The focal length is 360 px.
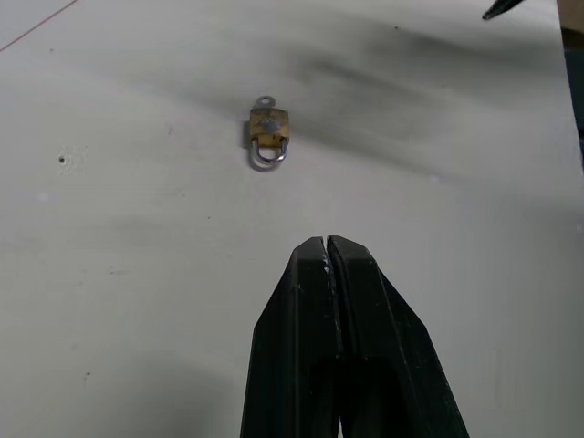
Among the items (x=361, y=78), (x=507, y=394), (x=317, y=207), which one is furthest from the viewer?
(x=361, y=78)

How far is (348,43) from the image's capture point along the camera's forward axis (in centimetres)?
27.8

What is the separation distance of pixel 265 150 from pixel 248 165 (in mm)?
15

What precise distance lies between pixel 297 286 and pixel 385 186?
0.481 feet

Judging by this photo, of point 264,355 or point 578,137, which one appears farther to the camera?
point 578,137

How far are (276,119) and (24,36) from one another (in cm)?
18.6

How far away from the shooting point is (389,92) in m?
0.251

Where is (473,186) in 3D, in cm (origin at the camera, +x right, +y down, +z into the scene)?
(10.8, -2.1, 21.3)

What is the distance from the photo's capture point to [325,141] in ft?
0.707

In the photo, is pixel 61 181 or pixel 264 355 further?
pixel 61 181

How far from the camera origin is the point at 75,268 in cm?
15.5

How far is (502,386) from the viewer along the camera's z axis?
15.1cm

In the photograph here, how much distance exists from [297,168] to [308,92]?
67 millimetres

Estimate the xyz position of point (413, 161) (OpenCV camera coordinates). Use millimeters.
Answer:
(74, -36, 218)

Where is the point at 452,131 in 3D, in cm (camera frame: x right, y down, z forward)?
(10.7, -6.0, 23.9)

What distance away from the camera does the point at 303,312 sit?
2.55 inches

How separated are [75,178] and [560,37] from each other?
42.6 cm

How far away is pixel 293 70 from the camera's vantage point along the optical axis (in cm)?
24.9

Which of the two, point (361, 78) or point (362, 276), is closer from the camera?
point (362, 276)

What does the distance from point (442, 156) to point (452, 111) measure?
0.049m

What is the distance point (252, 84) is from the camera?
0.235 meters

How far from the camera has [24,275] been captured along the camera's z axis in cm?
15.1

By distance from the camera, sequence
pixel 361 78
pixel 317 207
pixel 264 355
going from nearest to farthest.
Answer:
pixel 264 355
pixel 317 207
pixel 361 78
